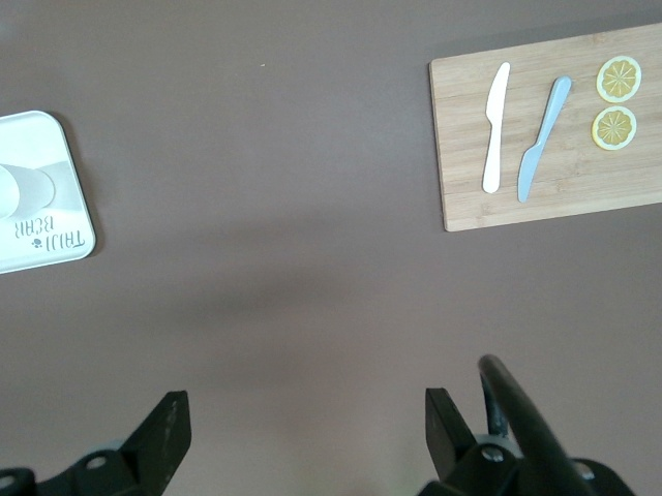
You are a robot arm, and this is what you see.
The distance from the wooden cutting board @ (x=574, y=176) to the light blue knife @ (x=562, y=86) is 12.4 cm.
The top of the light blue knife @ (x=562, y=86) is 1.7 cm above the table.
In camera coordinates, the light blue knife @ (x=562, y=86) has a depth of 53.6 cm.
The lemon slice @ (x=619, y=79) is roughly 5.7 cm across.
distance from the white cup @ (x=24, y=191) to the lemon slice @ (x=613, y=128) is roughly 80.8 cm
